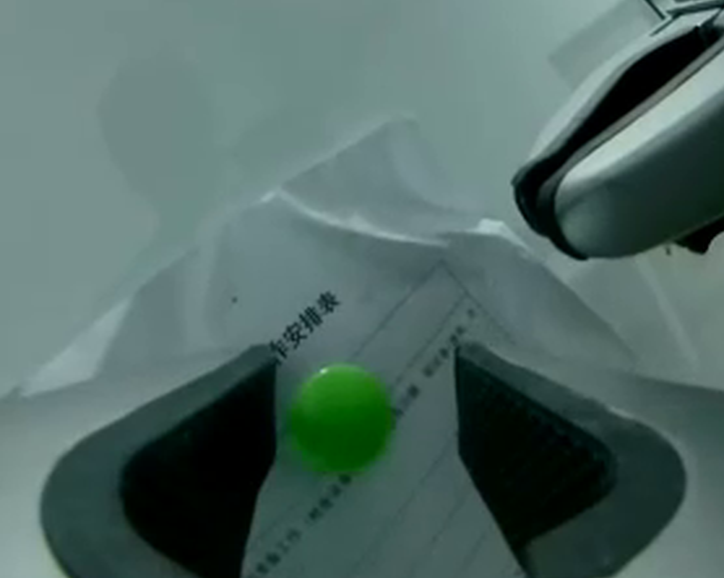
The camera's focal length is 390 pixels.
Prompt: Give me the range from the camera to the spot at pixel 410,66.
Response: ~166 mm

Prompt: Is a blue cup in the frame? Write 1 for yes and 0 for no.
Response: 0

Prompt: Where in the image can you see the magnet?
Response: 342,417

